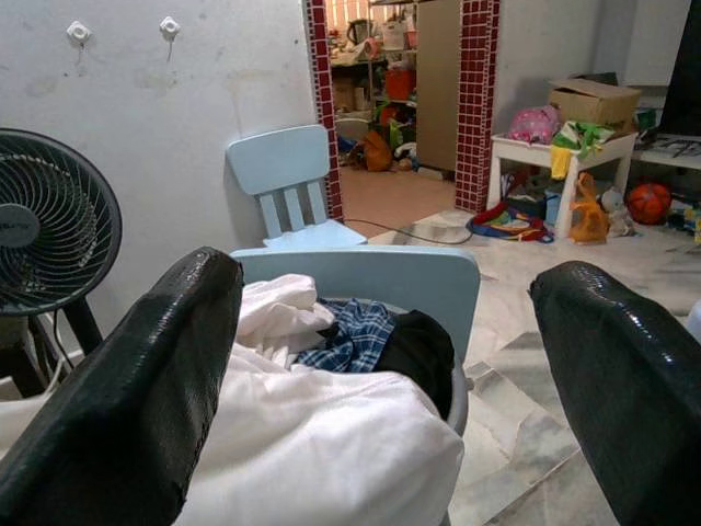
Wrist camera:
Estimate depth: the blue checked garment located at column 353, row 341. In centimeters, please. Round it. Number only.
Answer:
42
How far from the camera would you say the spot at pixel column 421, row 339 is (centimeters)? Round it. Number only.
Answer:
45
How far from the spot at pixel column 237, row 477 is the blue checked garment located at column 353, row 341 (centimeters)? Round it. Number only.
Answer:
19
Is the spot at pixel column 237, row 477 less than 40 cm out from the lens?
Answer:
yes
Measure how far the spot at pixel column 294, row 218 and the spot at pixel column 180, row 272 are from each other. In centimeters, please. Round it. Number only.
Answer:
153
